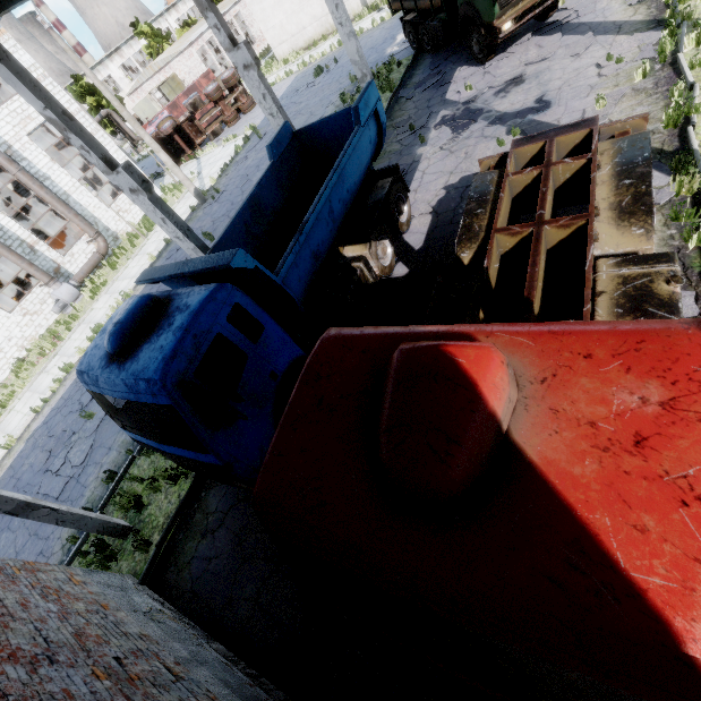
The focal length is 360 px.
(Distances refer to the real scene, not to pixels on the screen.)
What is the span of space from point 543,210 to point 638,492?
208 inches

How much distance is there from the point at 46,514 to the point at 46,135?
30.6 m

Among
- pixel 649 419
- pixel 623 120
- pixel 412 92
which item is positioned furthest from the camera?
pixel 412 92

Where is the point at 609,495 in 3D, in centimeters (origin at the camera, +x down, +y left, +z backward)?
(67, -121, -169)

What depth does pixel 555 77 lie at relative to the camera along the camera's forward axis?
1074 cm

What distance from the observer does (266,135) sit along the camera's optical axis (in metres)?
22.4

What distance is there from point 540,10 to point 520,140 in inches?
341

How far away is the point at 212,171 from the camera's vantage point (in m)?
23.9

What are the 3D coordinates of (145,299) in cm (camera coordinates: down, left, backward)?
(-74, 298, -525)

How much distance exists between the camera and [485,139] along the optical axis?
10664mm

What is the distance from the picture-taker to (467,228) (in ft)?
21.9

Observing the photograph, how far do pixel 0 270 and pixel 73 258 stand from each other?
14.3m

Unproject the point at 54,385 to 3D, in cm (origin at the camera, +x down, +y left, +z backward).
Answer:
(152, 1284, -1562)

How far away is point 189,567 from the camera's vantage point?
281 inches

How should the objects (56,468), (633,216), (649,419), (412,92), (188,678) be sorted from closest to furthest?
(649,419), (188,678), (633,216), (56,468), (412,92)

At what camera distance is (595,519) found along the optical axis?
1.67 m

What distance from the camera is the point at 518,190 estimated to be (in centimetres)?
678

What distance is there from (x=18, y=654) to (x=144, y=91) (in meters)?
54.7

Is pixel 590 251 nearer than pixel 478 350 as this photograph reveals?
No

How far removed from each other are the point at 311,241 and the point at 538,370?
5.41m

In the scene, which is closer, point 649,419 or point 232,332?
point 649,419

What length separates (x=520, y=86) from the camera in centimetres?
1139

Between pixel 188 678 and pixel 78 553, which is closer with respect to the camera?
pixel 188 678
